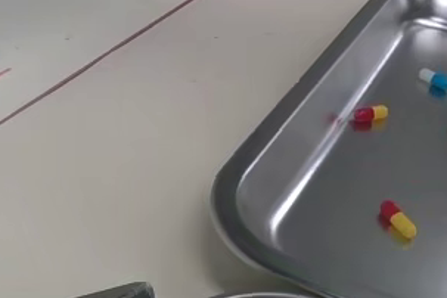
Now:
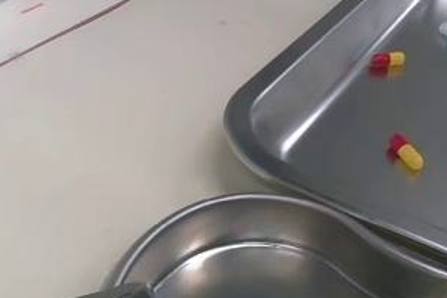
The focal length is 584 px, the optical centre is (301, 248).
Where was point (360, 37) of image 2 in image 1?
[341, 91]
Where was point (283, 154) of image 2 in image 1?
[273, 234]
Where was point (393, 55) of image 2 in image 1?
[376, 109]
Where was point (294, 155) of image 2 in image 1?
[283, 234]
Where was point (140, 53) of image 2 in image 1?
[115, 122]
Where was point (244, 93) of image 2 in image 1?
[228, 171]
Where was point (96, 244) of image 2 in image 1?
out of view
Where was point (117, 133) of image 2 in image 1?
[96, 218]
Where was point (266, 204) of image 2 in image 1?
out of view
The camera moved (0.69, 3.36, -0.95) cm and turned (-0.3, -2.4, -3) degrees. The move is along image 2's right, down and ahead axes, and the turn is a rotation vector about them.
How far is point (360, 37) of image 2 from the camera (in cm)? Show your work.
Match in image 1: (341, 91)
Lens distortion: small
Without the rotation = (341, 91) rotated by (0.3, 2.4, 3) degrees = (374, 90)
Disparity in y = 90 - 37 = 53 px
Pixels from centre = 90 - 248 = -158 px
Depth = (focal length · move down - pixels from centre · move ahead) / disparity = (584 · 3.36 - (-158) · (-0.95)) / 53 = (1962.24 - 150.1) / 53 = 1812.14 / 53 = 34.2 cm
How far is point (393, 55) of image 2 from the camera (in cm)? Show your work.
Match in image 1: (376, 109)
Lens distortion: small
Without the rotation = (376, 109) rotated by (0.3, 2.4, 3) degrees = (408, 110)
Disparity in y = 110 - 55 = 55 px
Pixels from centre = 110 - 248 = -138 px
Depth = (focal length · move down - pixels from centre · move ahead) / disparity = (584 · 3.36 - (-138) · (-0.95)) / 55 = (1962.24 - 131.1) / 55 = 1831.14 / 55 = 33.3 cm
